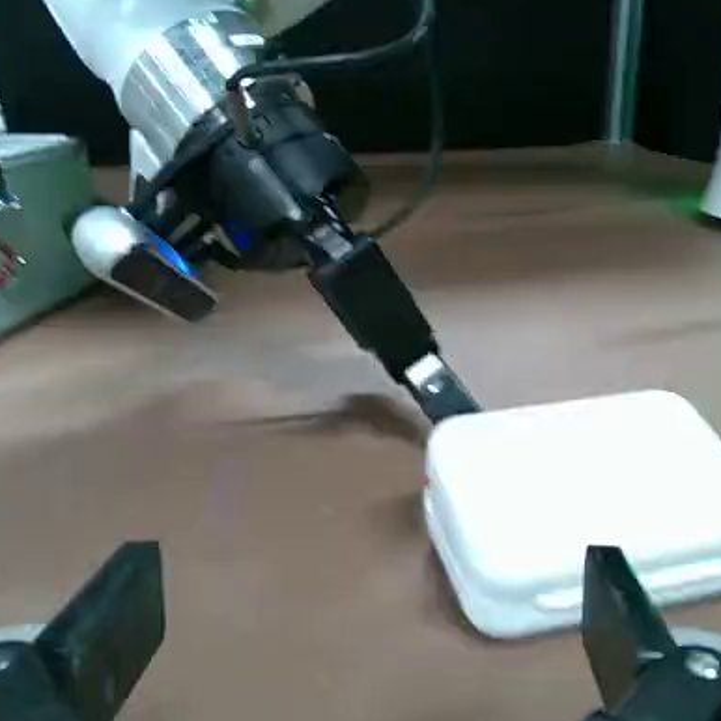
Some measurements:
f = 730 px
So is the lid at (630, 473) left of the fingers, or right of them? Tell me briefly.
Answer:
Right.
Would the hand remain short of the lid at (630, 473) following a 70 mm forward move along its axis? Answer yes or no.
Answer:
yes
